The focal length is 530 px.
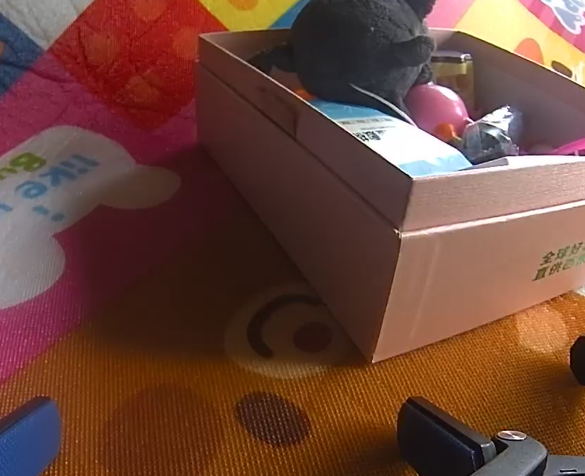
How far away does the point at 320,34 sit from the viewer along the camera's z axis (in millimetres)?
251

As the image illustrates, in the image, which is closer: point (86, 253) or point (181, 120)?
point (86, 253)

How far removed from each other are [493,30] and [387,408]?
15.89 inches

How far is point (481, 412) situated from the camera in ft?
0.528

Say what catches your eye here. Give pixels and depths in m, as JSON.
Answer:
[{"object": "white-and-blue wipes pack", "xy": [394, 139], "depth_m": 0.227}, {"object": "play mat", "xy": [14, 206], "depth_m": 0.247}, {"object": "black plush toy", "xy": [358, 38], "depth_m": 0.244}, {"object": "pink cardboard box", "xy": [493, 263], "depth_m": 0.177}]

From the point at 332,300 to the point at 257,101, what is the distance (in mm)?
89

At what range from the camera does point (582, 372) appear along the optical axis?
0.559 feet

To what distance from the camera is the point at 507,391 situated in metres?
0.169

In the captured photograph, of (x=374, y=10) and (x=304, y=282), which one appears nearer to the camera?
(x=304, y=282)

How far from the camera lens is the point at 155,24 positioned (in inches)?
13.01

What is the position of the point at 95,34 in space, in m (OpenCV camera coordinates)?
(-0.129, -0.140, 0.319)

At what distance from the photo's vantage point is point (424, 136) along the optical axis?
0.794ft

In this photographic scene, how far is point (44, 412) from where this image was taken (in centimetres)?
12.1

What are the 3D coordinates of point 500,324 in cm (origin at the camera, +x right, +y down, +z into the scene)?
(8.4, 3.3, 19.8)

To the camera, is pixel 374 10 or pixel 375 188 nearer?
pixel 375 188

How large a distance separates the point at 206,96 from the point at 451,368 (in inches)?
7.60

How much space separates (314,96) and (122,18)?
159 mm

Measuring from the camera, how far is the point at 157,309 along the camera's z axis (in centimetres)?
19.1
